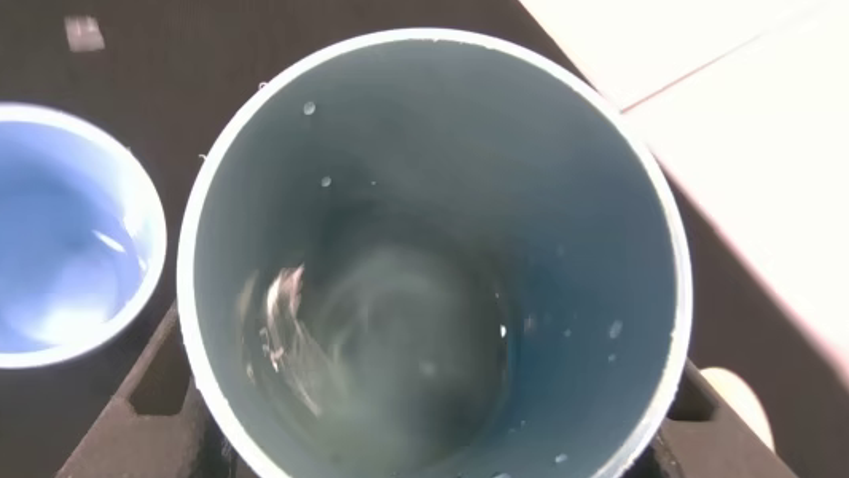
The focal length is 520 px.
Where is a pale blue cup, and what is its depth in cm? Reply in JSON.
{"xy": [11, 225], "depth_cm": 20.5}
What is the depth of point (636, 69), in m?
0.421
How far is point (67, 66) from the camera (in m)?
0.262
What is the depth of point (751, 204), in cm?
45.7
